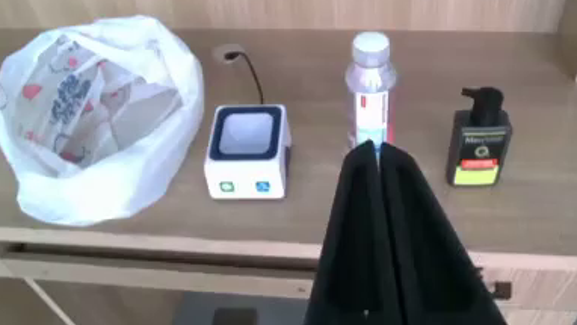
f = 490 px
### Which direction, left or right from the camera's perspective, does the black pump bottle located at column 479, row 141 travel if someone pushes it directly toward the white barcode scanner?
Left.

### Which way, leftward or rightward in the camera's view, must the black pump bottle located at column 479, row 141 be slid to knock into the white barcode scanner?
Leftward.

### Which of the white plastic shopping bag located at column 94, row 111 or the black pump bottle located at column 479, row 141 would be the wrong answer to 'which is bigger in real life?'
The black pump bottle.

### Which one would be too big for the other's tight-fitting case, the black pump bottle located at column 479, row 141 or the white plastic shopping bag located at column 94, row 111?
The white plastic shopping bag.

